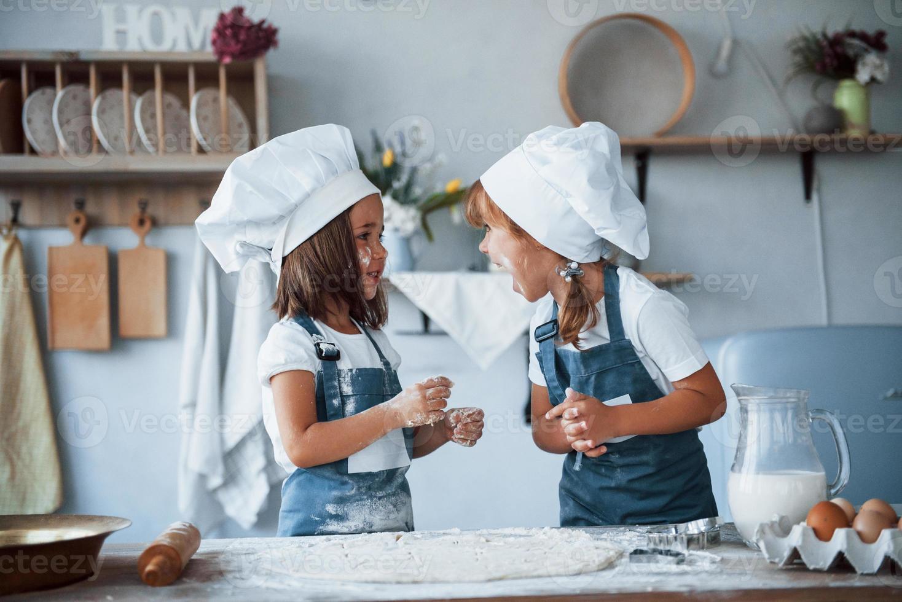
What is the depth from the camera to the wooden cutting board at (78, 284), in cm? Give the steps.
Edges: (79, 198), (78, 350)
True span parallel to the image plane ≈ 37.2 cm
Span in the image = sqrt((79 - 78)^2 + (350 - 198)^2) = 152 px
Focal length ≈ 780 px
Distance = focal length * true span / span in the image = 780 * 37.2 / 152 = 190.9 cm
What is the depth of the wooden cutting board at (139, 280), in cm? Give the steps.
Edges: (143, 207), (143, 338)
True span parallel to the image plane ≈ 32.8 cm
Span in the image = 338 - 207 = 131 px
Distance = focal length * true span / span in the image = 780 * 32.8 / 131 = 195.3 cm
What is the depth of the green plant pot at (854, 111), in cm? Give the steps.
Edges: (851, 79), (851, 136)
True span parallel to the image plane ≈ 14.8 cm
Span in the image = 136 - 79 = 57 px
Distance = focal length * true span / span in the image = 780 * 14.8 / 57 = 202.5 cm
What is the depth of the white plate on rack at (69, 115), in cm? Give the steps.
Edges: (72, 83), (74, 155)
True span parallel to the image plane ≈ 16.6 cm
Span in the image = sqrt((74 - 72)^2 + (155 - 83)^2) = 72 px
Distance = focal length * true span / span in the image = 780 * 16.6 / 72 = 179.8 cm
